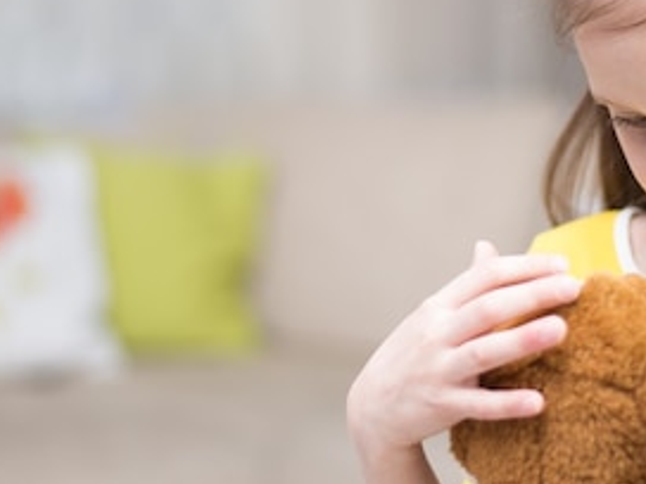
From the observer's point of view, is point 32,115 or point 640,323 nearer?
point 640,323

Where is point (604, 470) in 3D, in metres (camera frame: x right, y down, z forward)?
(0.13, 0.10, 0.76)

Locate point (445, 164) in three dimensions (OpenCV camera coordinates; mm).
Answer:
(190, -120, 2560)

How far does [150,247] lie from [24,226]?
21cm

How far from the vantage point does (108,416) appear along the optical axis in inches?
90.8

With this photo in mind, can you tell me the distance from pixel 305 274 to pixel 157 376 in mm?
301

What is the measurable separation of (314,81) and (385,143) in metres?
0.99

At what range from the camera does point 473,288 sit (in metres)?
0.82

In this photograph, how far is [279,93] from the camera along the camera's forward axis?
3.59m

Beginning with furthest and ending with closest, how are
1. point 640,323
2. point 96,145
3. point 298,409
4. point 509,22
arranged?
1. point 509,22
2. point 96,145
3. point 298,409
4. point 640,323

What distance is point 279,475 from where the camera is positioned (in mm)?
2228

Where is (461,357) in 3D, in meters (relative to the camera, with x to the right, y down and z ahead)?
(0.07, 0.06, 0.80)

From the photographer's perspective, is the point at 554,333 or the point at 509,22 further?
the point at 509,22

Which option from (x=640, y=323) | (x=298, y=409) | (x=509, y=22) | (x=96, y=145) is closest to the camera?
(x=640, y=323)

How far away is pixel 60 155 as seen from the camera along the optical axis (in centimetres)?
271

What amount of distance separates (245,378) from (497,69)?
1.49 metres

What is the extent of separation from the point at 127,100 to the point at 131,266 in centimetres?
77

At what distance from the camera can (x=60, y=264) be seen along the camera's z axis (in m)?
2.63

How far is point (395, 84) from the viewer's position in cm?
372

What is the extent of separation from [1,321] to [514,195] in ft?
2.64

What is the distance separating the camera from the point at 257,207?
9.21 feet

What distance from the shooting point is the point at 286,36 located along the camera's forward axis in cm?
358

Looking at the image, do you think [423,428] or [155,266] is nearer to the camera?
[423,428]
